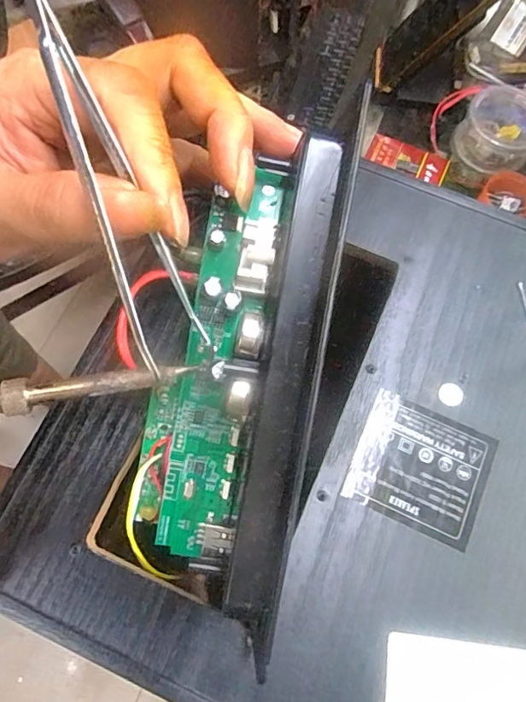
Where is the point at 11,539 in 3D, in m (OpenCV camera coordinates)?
(-0.098, 0.073, 0.197)

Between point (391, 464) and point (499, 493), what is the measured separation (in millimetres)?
45

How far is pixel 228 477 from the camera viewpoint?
0.197 meters

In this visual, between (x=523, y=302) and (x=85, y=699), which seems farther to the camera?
(x=85, y=699)

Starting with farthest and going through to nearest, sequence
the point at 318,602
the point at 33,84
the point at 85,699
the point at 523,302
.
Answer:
1. the point at 85,699
2. the point at 523,302
3. the point at 318,602
4. the point at 33,84

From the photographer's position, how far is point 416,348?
8.98 inches

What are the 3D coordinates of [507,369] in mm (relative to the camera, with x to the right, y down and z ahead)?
(110, 8, 228)

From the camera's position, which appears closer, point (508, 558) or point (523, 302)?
point (508, 558)

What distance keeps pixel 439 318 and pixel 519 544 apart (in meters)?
0.100

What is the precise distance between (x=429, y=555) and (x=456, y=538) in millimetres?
13

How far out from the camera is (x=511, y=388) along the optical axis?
225 millimetres

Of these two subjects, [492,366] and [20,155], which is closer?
[20,155]

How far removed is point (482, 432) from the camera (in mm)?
218

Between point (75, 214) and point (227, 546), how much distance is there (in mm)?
131

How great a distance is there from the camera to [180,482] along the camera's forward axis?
196 millimetres

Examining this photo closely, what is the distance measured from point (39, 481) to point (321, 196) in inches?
6.13

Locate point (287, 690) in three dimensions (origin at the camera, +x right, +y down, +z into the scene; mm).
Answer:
(9, 123, 183)

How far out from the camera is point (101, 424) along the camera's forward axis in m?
0.213

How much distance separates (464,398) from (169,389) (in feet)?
0.422

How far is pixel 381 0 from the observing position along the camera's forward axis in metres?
0.861

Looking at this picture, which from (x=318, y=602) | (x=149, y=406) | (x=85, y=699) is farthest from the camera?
(x=85, y=699)

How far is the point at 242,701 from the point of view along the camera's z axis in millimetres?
181

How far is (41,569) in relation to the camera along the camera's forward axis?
7.64 inches
